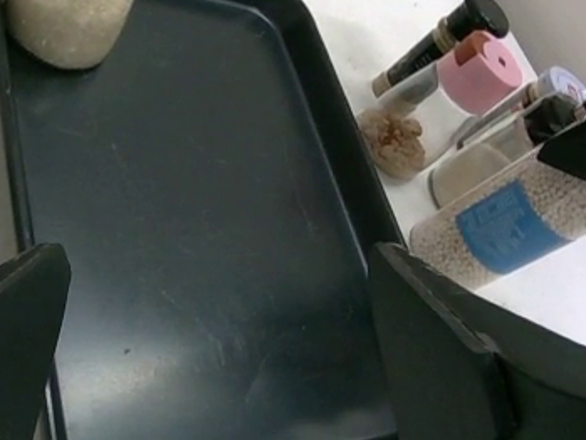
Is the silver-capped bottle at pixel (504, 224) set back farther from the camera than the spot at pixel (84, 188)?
yes

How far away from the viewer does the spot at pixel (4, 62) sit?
roughly 294 millimetres

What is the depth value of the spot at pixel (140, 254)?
roughly 321 millimetres

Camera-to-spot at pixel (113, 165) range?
roughly 337 millimetres

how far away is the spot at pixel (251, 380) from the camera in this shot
roughly 326 millimetres

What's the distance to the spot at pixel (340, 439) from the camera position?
roughly 342 millimetres

